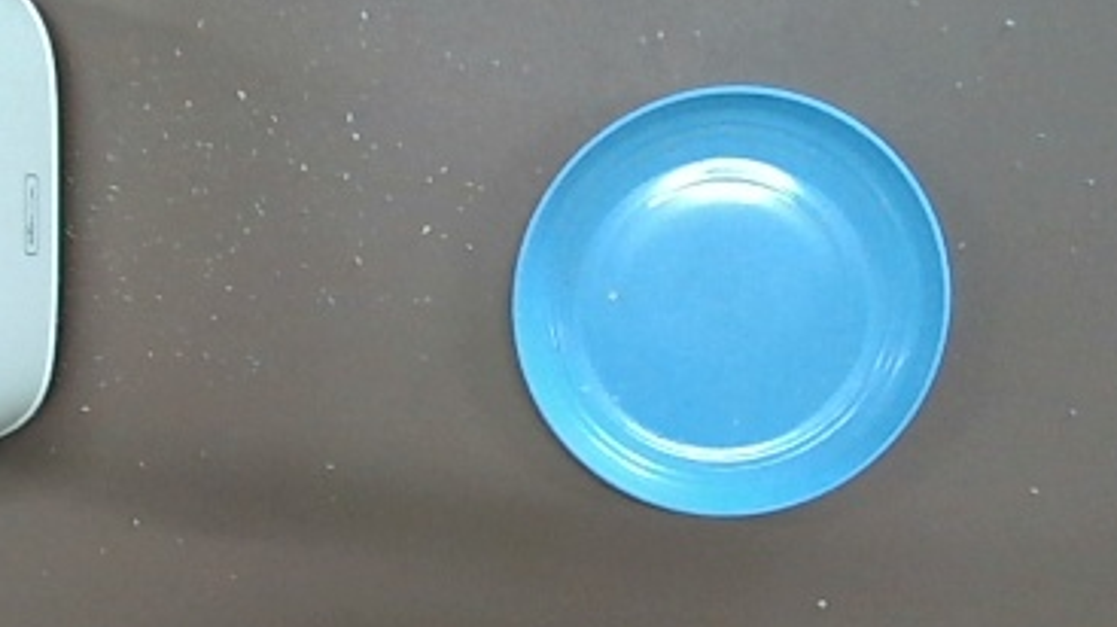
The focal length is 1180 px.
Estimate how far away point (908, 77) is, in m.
0.537
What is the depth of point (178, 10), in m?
0.566
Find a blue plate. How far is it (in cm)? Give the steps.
Pixel: (731, 287)
Edges: (577, 455), (885, 148)
Apparent size = √((885 - 577)² + (455 - 148)²) = 435 px
Real size ≈ 19.6 cm
Distance = focal length · real size / apparent size = 1180 · 19.6 / 435 = 53.2 cm
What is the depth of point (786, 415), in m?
0.561
